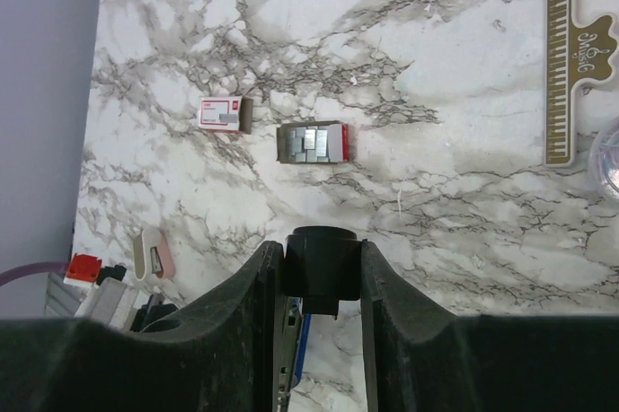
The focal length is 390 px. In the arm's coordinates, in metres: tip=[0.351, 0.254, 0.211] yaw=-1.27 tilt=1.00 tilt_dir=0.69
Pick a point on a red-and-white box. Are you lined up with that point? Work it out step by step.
Red-and-white box: at (224, 114)
Going straight down, the gripper lands at: (455, 225)
Error right in the picture: about -0.242 m
Error up in the picture: about 0.118 m
Picture right, in the arm's axes = (cos(yaw), sin(yaw)) = (cos(-1.27), sin(-1.27)) = (0.296, -0.955)
Picture up, in the arm's axes = (-sin(yaw), cos(yaw)) = (0.955, 0.296)
Move = error right * picture right + error up * picture up = -0.242 * (0.296, -0.955) + 0.118 * (0.955, 0.296) = (0.041, 0.266) m
Goal = tip + move = (0.351, 0.254) + (0.041, 0.266) = (0.392, 0.520) m
Length of the move = sqrt(0.041^2 + 0.266^2) = 0.269 m
Lined up (within 0.02 m)? 0.269 >= 0.02, so no
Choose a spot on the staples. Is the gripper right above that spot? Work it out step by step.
Staples: at (311, 144)
Going straight down, the gripper lands at: (455, 225)
Error right in the picture: about -0.130 m
Error up in the picture: about 0.076 m
Picture right, in the arm's axes = (cos(yaw), sin(yaw)) = (cos(-1.27), sin(-1.27)) = (0.296, -0.955)
Picture up, in the arm's axes = (-sin(yaw), cos(yaw)) = (0.955, 0.296)
Move = error right * picture right + error up * picture up = -0.130 * (0.296, -0.955) + 0.076 * (0.955, 0.296) = (0.034, 0.147) m
Goal = tip + move = (0.351, 0.254) + (0.034, 0.147) = (0.385, 0.401) m
Length of the move = sqrt(0.034^2 + 0.147^2) = 0.151 m
Lined up (within 0.02 m)? 0.151 >= 0.02, so no
